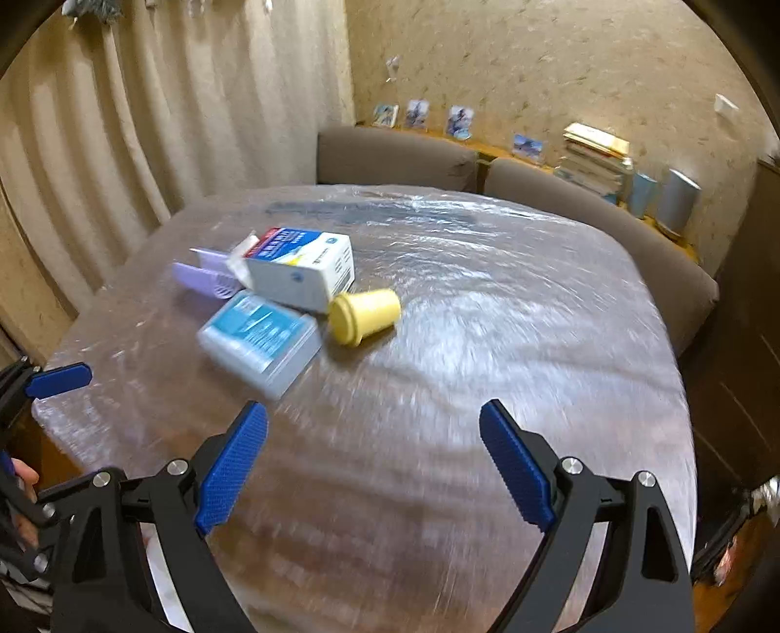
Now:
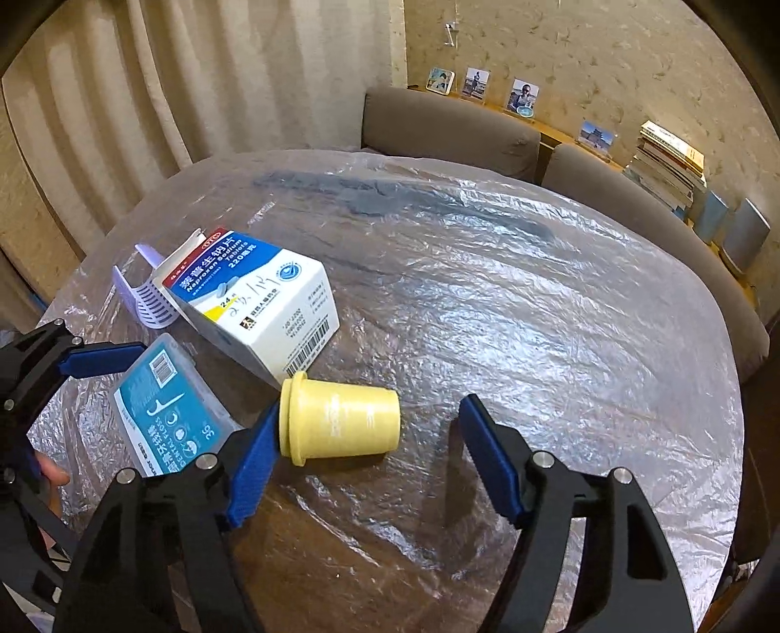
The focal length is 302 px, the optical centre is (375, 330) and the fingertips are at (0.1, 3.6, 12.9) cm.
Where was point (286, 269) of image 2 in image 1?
[330, 239]
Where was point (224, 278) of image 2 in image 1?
[292, 247]
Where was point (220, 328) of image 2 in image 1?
[299, 268]
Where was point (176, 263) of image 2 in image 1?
[248, 247]
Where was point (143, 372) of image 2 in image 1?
[231, 312]
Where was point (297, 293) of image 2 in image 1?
[339, 249]
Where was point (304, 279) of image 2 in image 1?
[341, 243]
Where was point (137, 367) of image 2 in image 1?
[225, 311]
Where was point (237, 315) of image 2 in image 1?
[308, 260]
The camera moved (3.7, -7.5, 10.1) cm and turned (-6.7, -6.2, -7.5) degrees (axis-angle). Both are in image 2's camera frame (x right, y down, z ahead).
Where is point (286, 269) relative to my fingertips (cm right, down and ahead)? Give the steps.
Match in image 1: (330, 239)
Lens distortion: small
With the camera's turn undone = (330, 239) rotated by (6.7, 6.2, 7.5) degrees = (377, 197)
Parallax in x = 377 − 286 = 91 px
Pixels from centre = 377 − 375 = 2 px
Depth = (focal length × move right − pixels from centre × move ahead) ÷ parallax = (302 × 3.7 − 2 × 10.1) ÷ 91 = (1117.4 − 20.2) ÷ 91 = 1097.2 ÷ 91 = 12.1 cm
Right of the camera = (x − centre x) × depth ÷ focal length = (286 − 375) × 12.1 ÷ 302 = -3.6 cm
Down from the camera = (y − centre y) × depth ÷ focal length = (269 − 330) × 12.1 ÷ 302 = -2.4 cm
Offset = (right, down, depth) − fingertips = (-3.6, -2.4, 12.1) − (0.1, 3.6, 12.9) = (-3.7, -6.0, -0.8) cm
Is that point where the fingertips would close? no
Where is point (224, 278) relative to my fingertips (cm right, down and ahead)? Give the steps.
Match in image 1: (292, 247)
Lens distortion: too large to triangulate
Estimated depth ≈ 12.3 cm
Right of the camera ≈ -6.8 cm
Down from the camera ≈ -2.3 cm
Offset = (right, down, depth) − fingertips = (-6.8, -2.3, 12.3) − (0.1, 3.6, 12.9) = (-6.9, -5.9, -0.6) cm
Is that point where the fingertips would close? no
